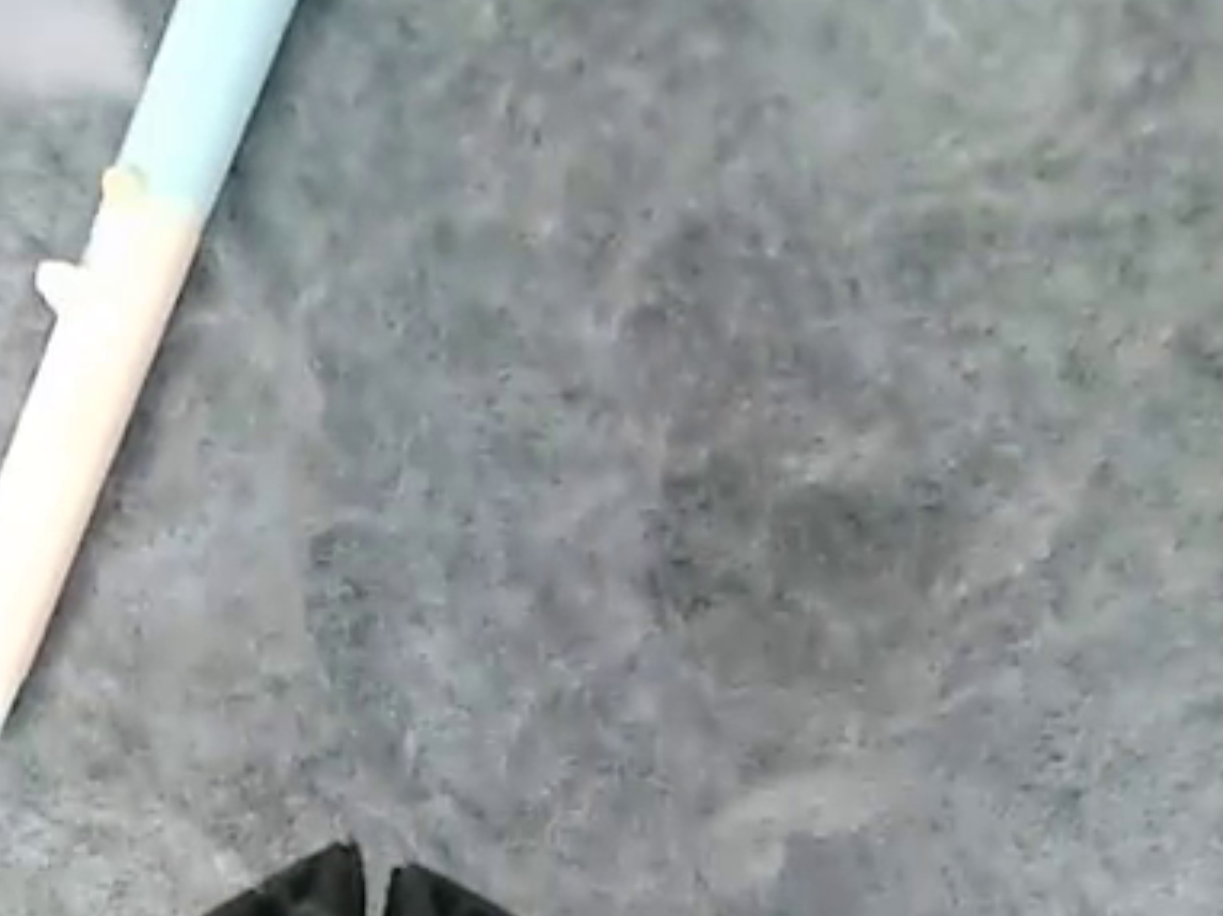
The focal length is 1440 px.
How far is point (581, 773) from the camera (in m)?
0.191
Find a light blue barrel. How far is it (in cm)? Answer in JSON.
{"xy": [222, 56], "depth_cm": 16.6}
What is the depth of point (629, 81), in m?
0.167
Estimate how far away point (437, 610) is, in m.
0.187
